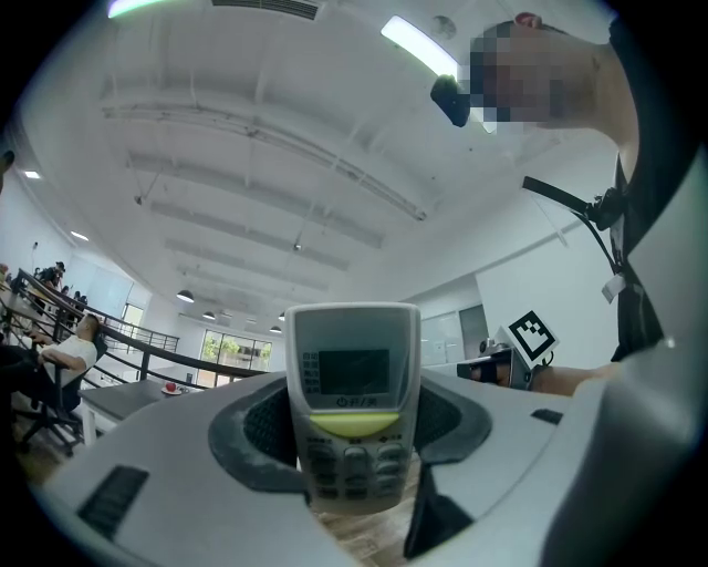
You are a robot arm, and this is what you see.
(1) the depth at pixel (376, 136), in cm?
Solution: 177.6
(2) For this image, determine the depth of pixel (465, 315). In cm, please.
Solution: 378.1
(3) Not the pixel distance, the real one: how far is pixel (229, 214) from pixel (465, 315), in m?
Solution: 6.379
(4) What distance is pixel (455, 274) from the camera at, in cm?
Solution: 212.4
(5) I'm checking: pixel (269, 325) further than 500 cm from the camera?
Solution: yes
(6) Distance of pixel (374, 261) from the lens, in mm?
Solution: 4042
